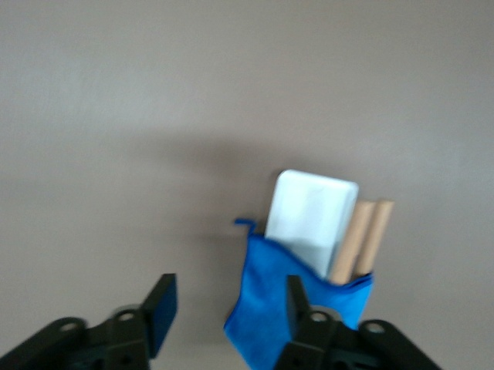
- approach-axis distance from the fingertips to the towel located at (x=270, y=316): 17cm
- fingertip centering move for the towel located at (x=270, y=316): right 3cm, down 10cm
